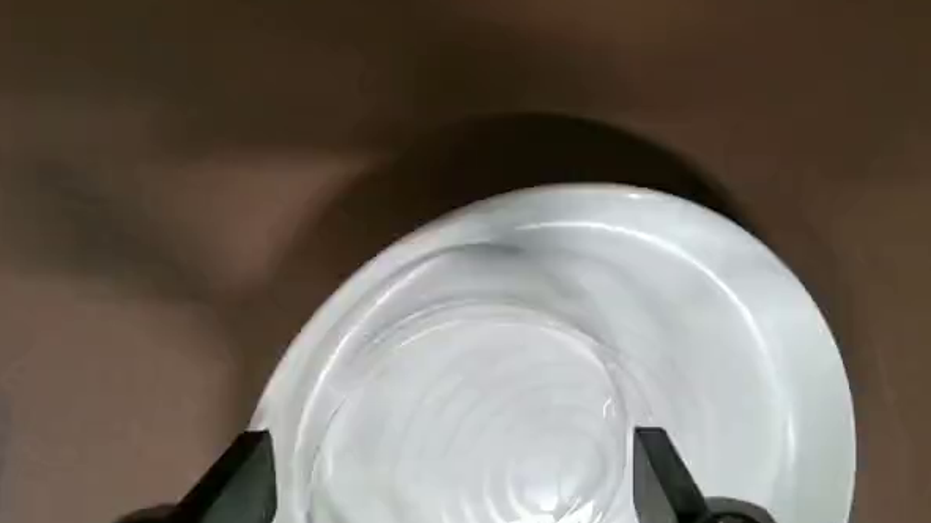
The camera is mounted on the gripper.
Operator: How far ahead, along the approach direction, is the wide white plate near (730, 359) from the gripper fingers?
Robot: 4.2 cm
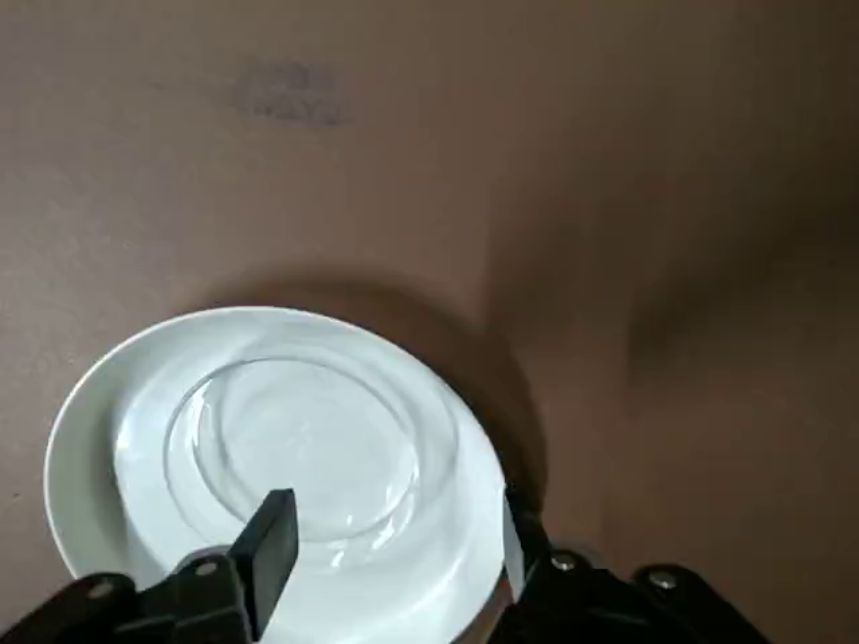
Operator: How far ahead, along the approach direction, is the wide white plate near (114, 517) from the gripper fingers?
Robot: 6.6 cm
